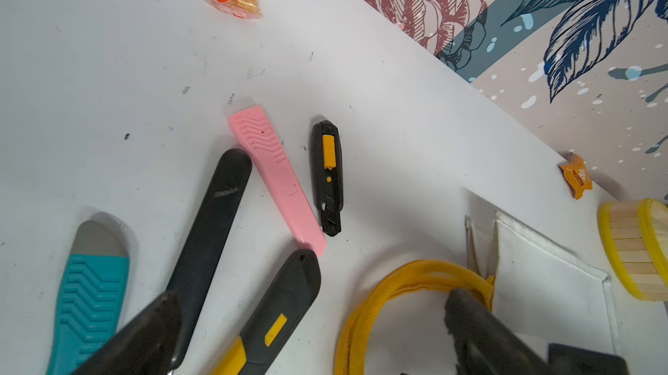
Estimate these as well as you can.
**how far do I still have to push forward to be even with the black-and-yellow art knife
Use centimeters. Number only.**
6.6

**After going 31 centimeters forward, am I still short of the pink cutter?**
No.

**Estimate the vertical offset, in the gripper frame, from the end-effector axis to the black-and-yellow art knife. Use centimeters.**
10.6 down

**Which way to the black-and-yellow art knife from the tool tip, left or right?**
left

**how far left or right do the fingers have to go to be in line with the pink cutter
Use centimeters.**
2.9 left

